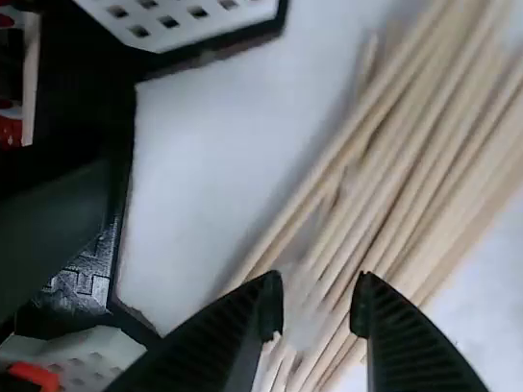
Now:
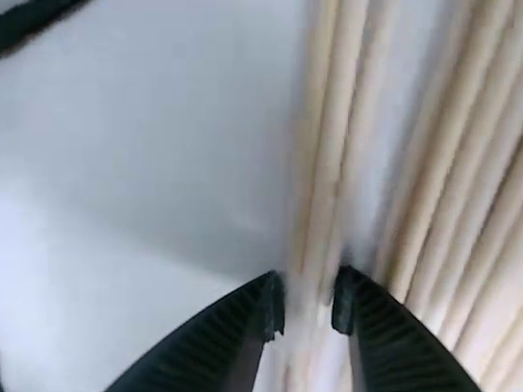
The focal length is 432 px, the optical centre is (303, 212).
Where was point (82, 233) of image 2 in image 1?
[221, 189]
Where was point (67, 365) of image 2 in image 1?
[173, 287]
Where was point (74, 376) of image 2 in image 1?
[175, 296]
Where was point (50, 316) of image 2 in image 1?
[175, 247]
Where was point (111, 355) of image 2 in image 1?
[207, 282]
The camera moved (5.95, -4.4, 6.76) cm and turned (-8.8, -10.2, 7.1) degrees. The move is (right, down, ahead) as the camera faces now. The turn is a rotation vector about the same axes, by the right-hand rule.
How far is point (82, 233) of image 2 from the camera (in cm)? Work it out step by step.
Match in image 1: (221, 189)
Lens distortion: small
Without the rotation = (221, 189) rotated by (8.8, 10.2, -7.1) degrees = (292, 128)
Parallax in x = 292 − 82 = 210 px
Pixels from centre = 292 − 303 = -11 px
Depth = (focal length × move right − pixels from centre × move ahead) ÷ parallax = (432 × 5.95 − (-11) × 6.76) ÷ 210 = (2570.4 − (-74.36)) ÷ 210 = 2644.76 ÷ 210 = 12.6 cm
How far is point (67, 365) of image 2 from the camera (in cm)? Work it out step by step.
Match in image 1: (173, 287)
Lens distortion: small
Without the rotation = (173, 287) rotated by (8.8, 10.2, -7.1) degrees = (260, 229)
Parallax in x = 260 − 67 = 193 px
Pixels from centre = 260 − 303 = -43 px
Depth = (focal length × move right − pixels from centre × move ahead) ÷ parallax = (432 × 5.95 − (-43) × 6.76) ÷ 193 = (2570.4 − (-290.68)) ÷ 193 = 2861.08 ÷ 193 = 14.8 cm
